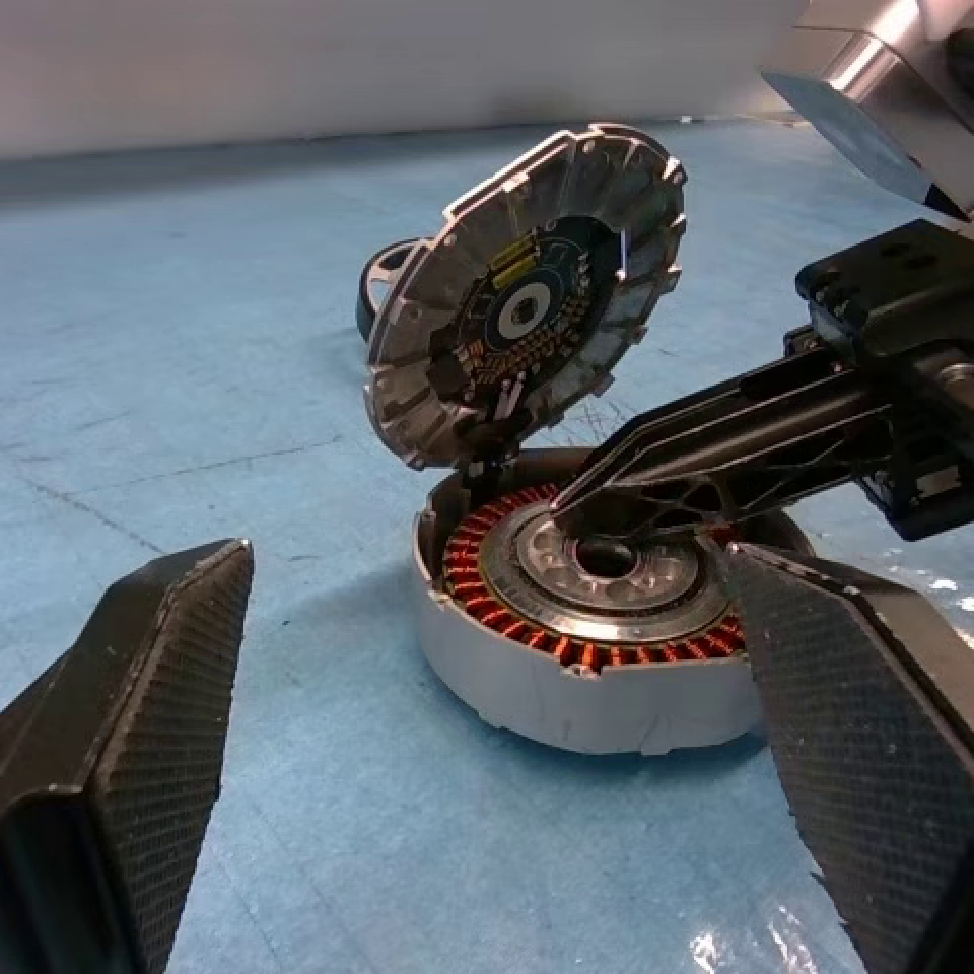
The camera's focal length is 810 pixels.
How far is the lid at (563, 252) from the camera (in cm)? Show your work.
True size ~ 8.8 cm
Edge pixels: (395, 452), (657, 142)
Size in pixels = sqrt((657 - 395)**2 + (452 - 142)**2) = 406 px
Distance from the camera = focal length * true size / size in pixels = 810 * 8.8 / 406 = 17.6 cm
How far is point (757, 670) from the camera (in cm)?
10.2
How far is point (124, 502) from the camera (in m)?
0.266
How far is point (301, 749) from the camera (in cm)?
18.7
